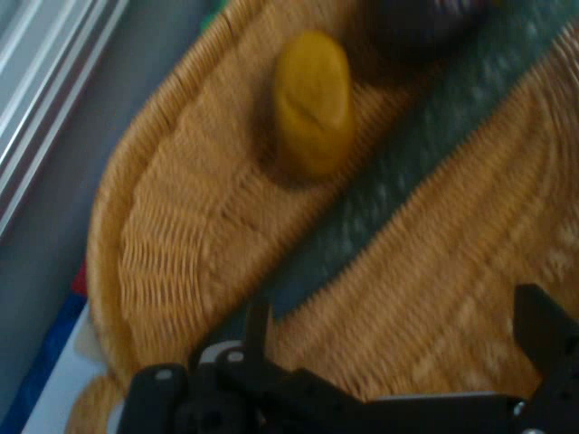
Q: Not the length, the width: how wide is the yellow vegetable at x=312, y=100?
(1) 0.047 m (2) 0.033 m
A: 1
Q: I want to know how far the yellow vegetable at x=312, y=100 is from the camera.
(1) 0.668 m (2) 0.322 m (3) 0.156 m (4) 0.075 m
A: 2
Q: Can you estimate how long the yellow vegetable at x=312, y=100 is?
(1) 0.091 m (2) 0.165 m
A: 1
